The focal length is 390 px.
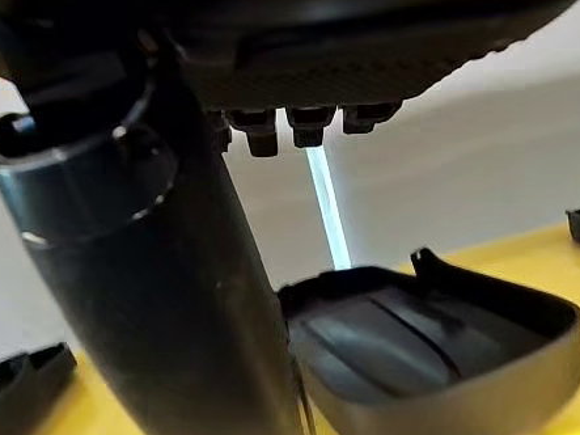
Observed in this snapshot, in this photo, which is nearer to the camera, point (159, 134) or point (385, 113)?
point (159, 134)

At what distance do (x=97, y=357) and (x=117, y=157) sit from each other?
32mm

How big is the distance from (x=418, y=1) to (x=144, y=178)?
0.042 m

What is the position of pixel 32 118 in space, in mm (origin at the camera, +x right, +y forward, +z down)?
(-37, 56, -14)

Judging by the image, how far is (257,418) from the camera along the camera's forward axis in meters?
0.069

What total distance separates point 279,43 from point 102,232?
0.115ft

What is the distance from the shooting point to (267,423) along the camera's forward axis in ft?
0.231

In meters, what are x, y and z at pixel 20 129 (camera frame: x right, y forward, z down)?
(-0.038, 0.056, -0.012)

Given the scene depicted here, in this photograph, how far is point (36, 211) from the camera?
49 mm

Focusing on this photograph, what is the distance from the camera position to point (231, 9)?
0.052 meters

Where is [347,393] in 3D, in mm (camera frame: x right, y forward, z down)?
(34, 233, 106)

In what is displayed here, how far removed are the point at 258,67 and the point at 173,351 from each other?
0.046 meters

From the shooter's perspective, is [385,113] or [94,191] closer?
[94,191]

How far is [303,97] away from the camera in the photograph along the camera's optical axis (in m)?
0.079

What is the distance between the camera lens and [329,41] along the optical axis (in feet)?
0.190

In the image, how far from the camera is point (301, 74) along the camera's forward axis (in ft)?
0.229

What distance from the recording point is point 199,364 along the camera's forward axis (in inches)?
2.39

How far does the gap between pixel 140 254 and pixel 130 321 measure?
0.035 ft

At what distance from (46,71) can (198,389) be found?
5.1cm

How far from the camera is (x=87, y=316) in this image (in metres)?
0.055
